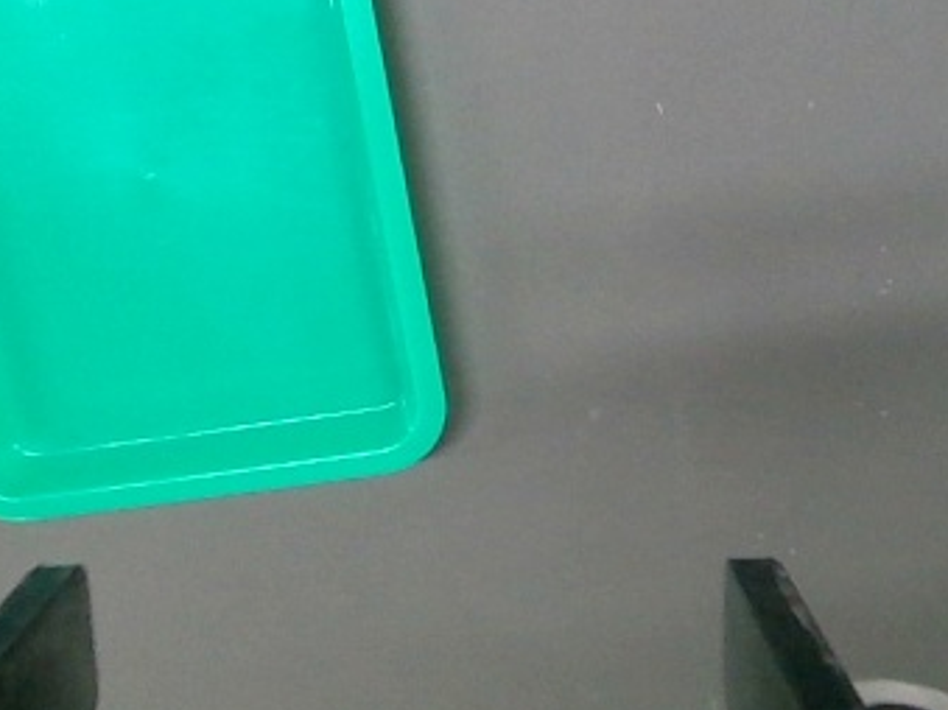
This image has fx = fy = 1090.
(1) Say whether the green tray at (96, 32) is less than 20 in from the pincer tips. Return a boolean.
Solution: True
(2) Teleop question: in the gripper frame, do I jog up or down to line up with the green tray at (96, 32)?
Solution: Up
